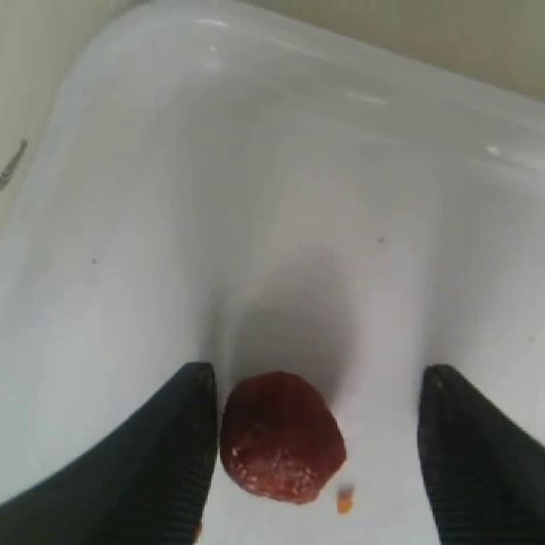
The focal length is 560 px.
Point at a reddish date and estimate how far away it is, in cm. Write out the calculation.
Position in the image: (282, 442)
Edge pixels: (223, 422), (345, 451)
Apparent size = √((345 − 223)² + (451 − 422)²) = 125 px
True size ≈ 2.6 cm
Distance = focal length × true size ÷ apparent size = 560 × 2.6 ÷ 125 = 11.6 cm
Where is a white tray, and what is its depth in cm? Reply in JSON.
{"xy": [262, 192], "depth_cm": 13.4}
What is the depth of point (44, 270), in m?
0.13
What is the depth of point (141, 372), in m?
0.13
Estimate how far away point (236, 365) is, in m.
0.13
